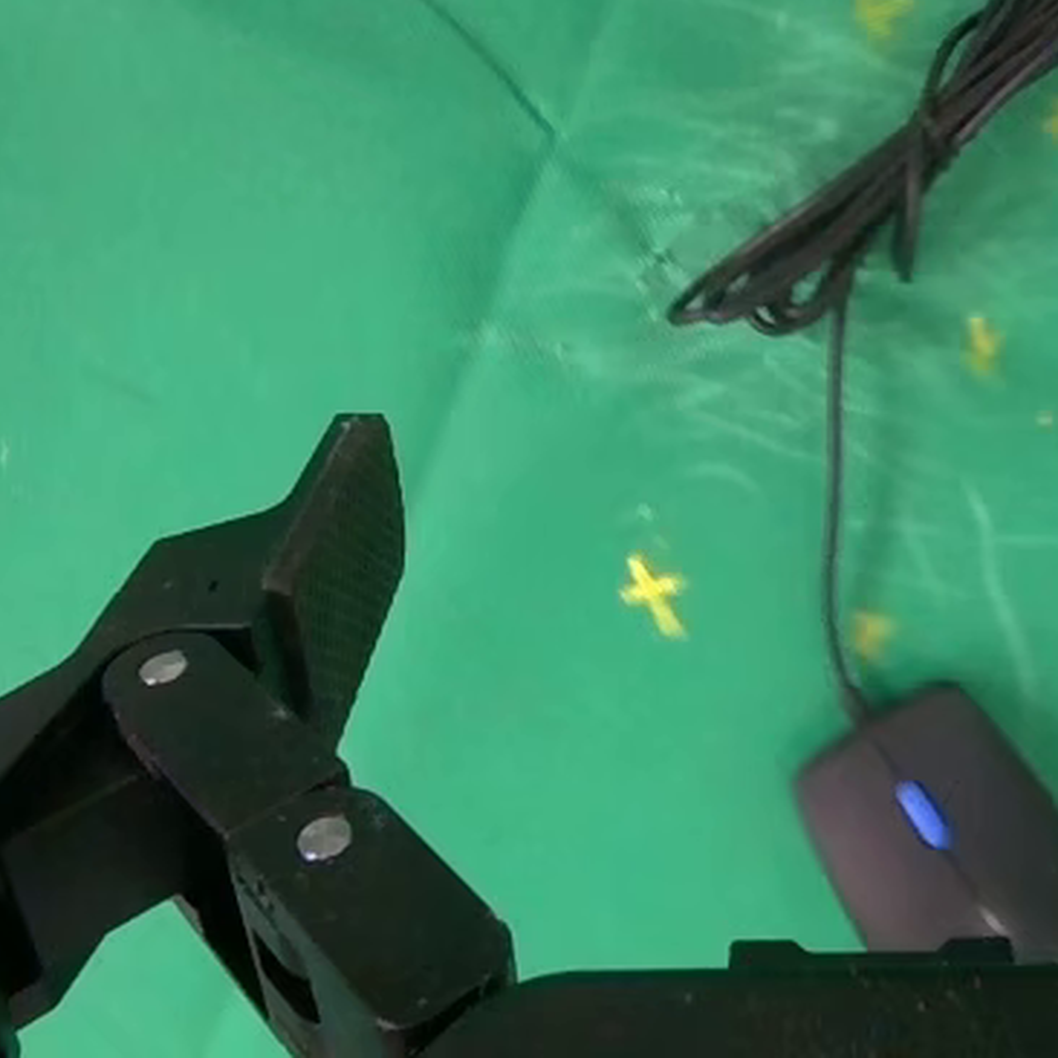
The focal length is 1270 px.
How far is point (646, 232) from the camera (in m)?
0.29
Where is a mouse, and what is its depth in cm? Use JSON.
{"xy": [938, 828], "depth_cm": 32.6}
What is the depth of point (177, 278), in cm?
27.3
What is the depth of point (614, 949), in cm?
33.4
